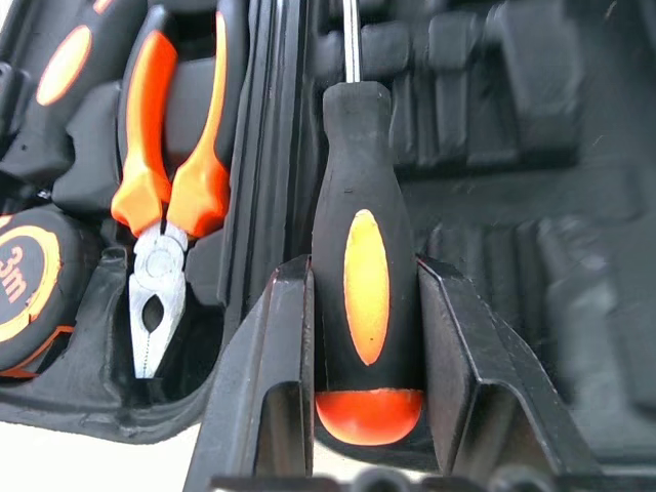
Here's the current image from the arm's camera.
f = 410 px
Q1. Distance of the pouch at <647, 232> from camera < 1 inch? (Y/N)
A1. Not in view

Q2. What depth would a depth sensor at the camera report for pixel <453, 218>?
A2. 4.8 inches

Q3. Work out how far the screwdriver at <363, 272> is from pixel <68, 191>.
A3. 5.3 inches

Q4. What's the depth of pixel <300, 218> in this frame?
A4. 5.0 inches

